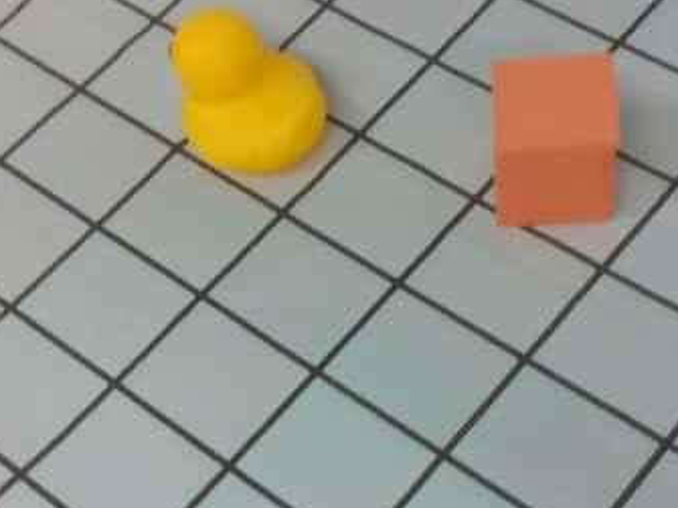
- After flipping this image so left swaps with right, is the orange cube located at column 553, row 102 on the left or right?
- Left
- If the wrist camera were aimed at the orange cube located at column 553, row 102, which way should it pan to aim at the duck, left or right?
- Left
